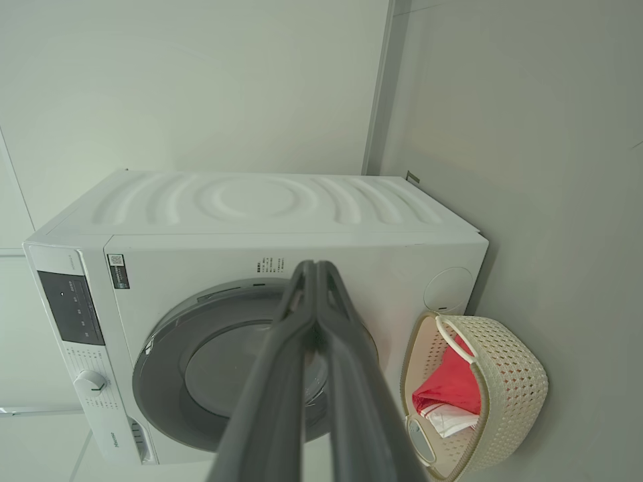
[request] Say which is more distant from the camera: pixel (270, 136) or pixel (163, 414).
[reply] Pixel (270, 136).
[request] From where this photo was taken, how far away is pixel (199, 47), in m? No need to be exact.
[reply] About 0.89 metres.
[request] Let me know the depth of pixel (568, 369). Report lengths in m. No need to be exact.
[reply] About 0.48 metres.
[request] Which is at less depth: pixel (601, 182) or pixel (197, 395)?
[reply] Pixel (601, 182).
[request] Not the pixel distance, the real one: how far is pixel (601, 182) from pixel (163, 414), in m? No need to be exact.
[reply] About 0.82 metres.
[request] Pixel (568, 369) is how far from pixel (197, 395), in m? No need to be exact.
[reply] About 0.67 metres.
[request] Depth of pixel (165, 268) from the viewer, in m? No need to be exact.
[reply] About 0.51 metres.
